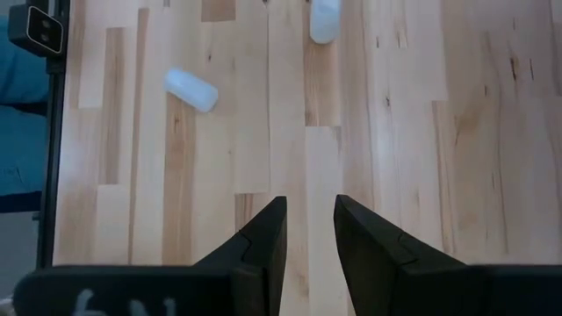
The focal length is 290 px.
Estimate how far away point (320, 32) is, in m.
0.351
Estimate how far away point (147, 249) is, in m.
0.348
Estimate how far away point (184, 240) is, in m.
0.346
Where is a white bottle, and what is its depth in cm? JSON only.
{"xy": [320, 16], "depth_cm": 33.8}
